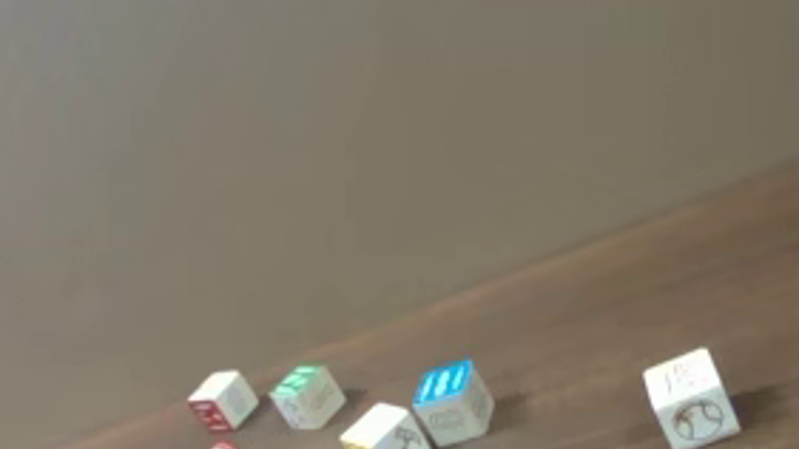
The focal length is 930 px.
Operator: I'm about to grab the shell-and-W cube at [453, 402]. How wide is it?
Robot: About 3.5 centimeters.
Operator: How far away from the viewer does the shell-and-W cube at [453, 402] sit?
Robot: The camera is 47.4 centimeters from the shell-and-W cube at [453, 402].
